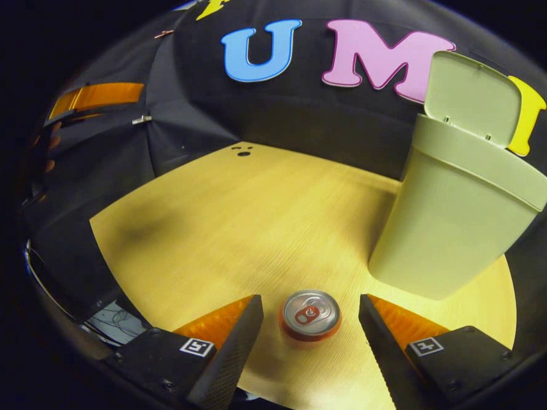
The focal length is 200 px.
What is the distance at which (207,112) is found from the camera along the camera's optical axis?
782mm

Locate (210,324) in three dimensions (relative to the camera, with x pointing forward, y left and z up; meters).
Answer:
(0.094, 0.043, -0.080)

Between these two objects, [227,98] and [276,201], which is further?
[227,98]

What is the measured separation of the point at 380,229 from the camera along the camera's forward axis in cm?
39.0

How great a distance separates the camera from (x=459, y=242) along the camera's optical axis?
0.507 ft

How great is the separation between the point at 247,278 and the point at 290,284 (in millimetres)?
71

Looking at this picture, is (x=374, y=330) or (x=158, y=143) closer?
(x=374, y=330)

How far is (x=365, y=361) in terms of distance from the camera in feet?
0.52

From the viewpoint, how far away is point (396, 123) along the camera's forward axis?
438mm

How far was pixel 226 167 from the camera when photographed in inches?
26.61

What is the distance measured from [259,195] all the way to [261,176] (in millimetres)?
114

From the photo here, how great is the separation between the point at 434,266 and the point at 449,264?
2.3 cm

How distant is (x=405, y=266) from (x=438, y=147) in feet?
0.66

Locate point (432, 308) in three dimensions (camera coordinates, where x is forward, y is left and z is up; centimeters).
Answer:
(20.3, -25.9, -19.9)

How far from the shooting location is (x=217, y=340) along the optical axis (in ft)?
0.25

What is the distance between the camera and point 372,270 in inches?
11.29

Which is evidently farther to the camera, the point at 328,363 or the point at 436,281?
the point at 436,281
